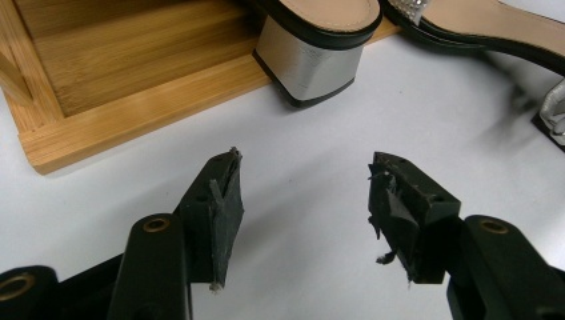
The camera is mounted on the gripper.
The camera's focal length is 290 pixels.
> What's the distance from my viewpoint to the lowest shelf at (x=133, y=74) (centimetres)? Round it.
The lowest shelf at (x=133, y=74) sits about 17 cm away.
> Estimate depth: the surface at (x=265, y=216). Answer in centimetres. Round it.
The surface at (x=265, y=216) sits about 15 cm away.
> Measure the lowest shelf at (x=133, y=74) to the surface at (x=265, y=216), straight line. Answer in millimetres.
It's about 113 mm.
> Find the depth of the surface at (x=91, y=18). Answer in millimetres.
The surface at (x=91, y=18) sits about 179 mm away.
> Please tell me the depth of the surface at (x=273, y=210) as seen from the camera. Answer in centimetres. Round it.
Roughly 16 cm from the viewpoint.
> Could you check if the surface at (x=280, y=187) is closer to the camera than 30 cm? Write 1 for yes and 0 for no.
1
